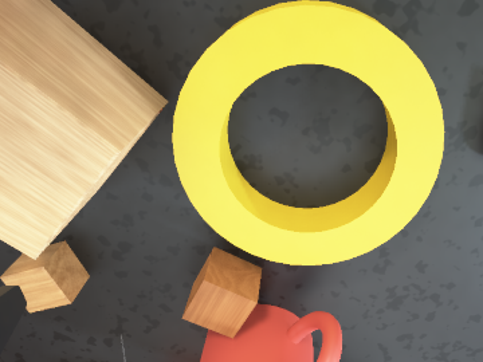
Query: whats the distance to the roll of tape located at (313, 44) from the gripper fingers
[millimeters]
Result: Looks like 105 mm.
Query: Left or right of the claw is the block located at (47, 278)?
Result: Left, I think.
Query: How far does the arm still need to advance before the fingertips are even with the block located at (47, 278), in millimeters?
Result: Looks like 95 mm.
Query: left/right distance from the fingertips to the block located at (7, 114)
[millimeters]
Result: Best guess: 83 mm left.
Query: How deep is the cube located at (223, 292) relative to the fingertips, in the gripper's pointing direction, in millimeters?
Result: 91 mm more.
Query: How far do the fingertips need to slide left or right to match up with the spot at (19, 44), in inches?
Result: That's 3 in left.
